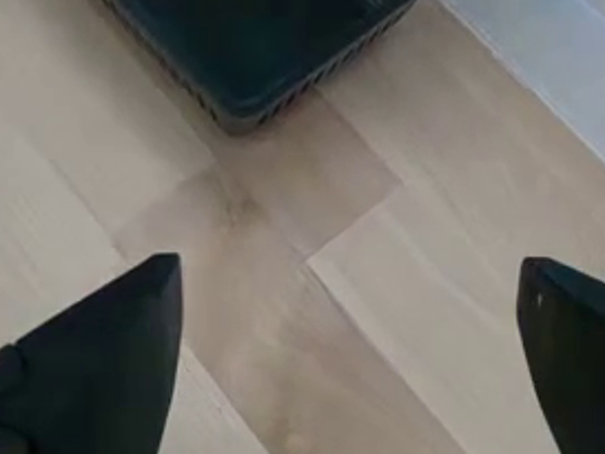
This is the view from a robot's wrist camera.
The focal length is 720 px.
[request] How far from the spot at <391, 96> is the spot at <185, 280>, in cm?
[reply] approx 10.5 centimeters
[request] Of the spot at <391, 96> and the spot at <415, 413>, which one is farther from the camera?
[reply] Farther: the spot at <391, 96>
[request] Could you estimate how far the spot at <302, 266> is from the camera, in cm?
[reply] About 24.7 centimeters from the camera.
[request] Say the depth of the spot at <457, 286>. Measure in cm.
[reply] Looks like 25.1 centimeters.
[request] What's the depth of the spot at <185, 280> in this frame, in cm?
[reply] Close to 24.1 centimeters.
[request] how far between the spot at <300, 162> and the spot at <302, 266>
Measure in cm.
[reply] Somewhere around 3.9 centimeters.
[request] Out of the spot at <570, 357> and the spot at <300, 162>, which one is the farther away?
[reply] The spot at <300, 162>.
